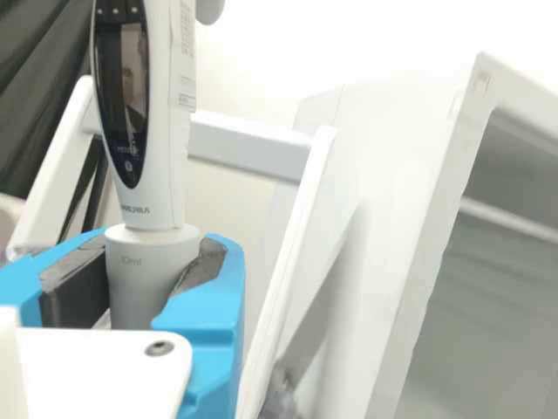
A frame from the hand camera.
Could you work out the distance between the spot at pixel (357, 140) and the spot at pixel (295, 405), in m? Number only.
0.29
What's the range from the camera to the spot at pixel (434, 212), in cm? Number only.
32
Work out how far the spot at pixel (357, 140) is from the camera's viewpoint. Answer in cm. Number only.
44
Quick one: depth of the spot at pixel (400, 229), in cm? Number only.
34
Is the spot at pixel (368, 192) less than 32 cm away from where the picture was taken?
no
